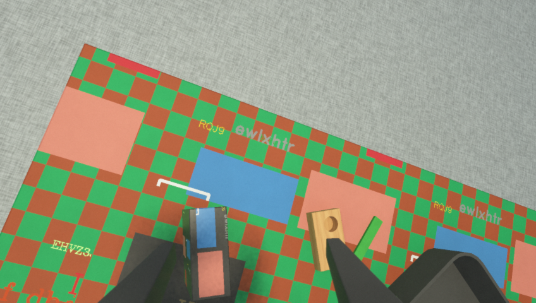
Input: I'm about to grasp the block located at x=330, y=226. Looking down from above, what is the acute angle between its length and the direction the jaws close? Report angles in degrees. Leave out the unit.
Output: 83
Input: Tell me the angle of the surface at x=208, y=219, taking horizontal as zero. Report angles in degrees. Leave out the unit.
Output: 0
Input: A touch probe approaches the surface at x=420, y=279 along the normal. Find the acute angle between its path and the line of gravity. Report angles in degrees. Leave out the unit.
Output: 90
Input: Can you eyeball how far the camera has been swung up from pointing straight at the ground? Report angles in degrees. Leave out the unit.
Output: 19
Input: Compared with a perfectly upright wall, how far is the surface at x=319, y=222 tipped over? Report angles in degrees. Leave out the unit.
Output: 90
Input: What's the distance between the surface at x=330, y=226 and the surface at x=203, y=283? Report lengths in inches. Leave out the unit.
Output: 8.4
